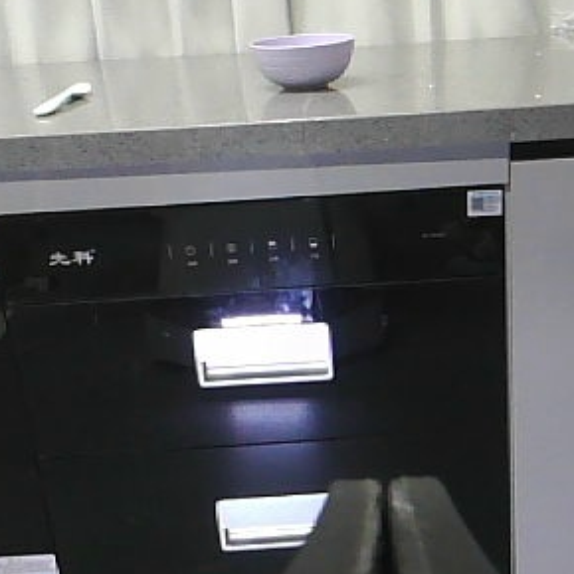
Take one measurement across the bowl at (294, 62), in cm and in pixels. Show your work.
Real size ≈ 10.8 cm
Opposite edges: (258, 62), (347, 62)
Size in the image = 347 - 258 = 89 px
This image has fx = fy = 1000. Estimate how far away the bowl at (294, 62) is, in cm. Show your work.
Distance from the camera = focal length * real size / size in the image = 1000 * 10.8 / 89 = 121.3 cm
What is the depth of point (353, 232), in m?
1.132
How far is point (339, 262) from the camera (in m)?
1.146
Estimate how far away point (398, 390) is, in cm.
121.2
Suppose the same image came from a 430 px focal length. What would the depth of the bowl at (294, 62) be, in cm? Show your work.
Distance from the camera = focal length * real size / size in the image = 430 * 10.8 / 89 = 52.2 cm
